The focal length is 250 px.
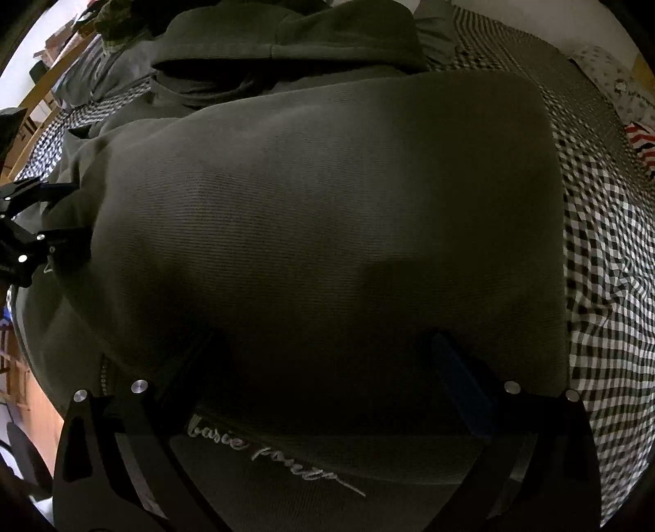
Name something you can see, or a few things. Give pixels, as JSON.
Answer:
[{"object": "black-and-white checked sheet", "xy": [605, 266]}, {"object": "wooden bed rail", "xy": [37, 94]}]

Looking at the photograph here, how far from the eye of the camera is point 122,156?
10.9 centimetres

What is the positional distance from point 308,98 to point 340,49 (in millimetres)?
83

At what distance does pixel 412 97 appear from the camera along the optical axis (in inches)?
4.25

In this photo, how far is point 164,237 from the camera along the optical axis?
9.5 centimetres

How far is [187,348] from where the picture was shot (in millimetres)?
86

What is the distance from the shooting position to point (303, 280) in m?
0.098

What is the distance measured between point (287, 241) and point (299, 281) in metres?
0.016

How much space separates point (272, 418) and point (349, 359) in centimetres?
4.5

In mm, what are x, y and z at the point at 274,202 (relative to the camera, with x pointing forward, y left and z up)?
(98, 21, 25)

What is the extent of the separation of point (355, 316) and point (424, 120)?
0.329 feet

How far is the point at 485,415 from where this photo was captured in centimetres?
6.0

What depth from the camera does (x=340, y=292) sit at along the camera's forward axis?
3.87 inches

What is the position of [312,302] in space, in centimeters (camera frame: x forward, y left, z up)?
(9.8, 0.6, -1.4)

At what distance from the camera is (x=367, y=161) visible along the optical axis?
10.2cm
